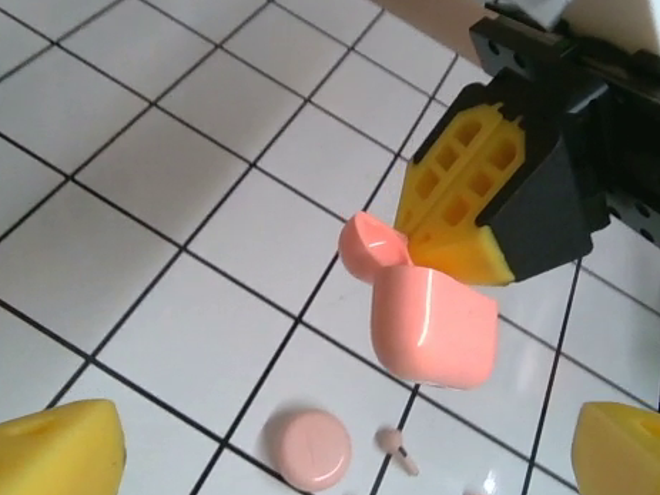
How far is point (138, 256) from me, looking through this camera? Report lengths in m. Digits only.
0.405
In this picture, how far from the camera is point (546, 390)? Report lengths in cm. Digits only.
45.0
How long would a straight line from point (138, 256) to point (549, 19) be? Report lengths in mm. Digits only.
326
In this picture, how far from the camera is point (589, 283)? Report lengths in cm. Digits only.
52.1
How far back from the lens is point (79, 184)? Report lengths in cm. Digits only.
42.1
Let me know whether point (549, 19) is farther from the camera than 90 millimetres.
yes
